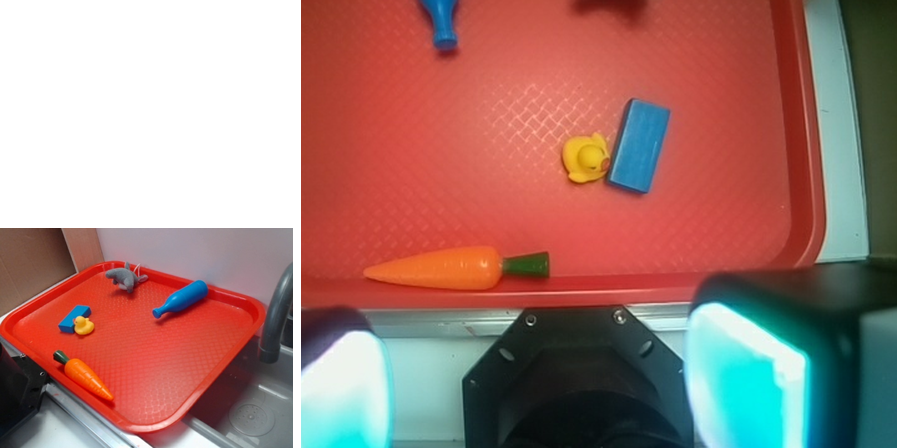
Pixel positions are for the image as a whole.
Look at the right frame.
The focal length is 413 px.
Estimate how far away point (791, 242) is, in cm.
29.5
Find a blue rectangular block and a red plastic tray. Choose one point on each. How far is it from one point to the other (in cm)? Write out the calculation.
Blue rectangular block: pixel (639, 146), depth ≈ 28.5 cm
Red plastic tray: pixel (314, 258), depth ≈ 29.3 cm
Difference across the image ≈ 24.6 cm
Depth difference = 29.3 - 28.5 = 0.8 cm
Straight-line distance = sqrt(difference across the image^2 + depth difference^2) = sqrt(24.6^2 + 0.8^2) = 24.6 cm
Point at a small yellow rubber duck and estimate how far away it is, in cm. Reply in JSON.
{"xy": [588, 157], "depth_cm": 27.8}
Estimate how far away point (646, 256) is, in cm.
29.6
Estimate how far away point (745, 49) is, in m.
0.313
